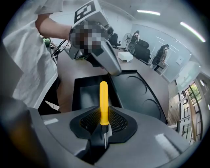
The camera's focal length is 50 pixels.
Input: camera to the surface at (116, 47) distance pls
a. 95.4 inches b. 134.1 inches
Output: b. 134.1 inches
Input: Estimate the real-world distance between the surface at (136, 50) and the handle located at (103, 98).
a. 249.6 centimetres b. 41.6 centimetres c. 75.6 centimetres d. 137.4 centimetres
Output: d. 137.4 centimetres
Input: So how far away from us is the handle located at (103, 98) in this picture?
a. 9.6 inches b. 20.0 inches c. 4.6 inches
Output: c. 4.6 inches
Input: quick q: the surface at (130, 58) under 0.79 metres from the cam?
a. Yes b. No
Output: a. Yes
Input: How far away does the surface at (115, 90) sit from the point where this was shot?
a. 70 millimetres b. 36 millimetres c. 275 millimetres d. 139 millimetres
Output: d. 139 millimetres
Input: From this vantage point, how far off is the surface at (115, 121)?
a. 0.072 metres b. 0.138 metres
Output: a. 0.072 metres
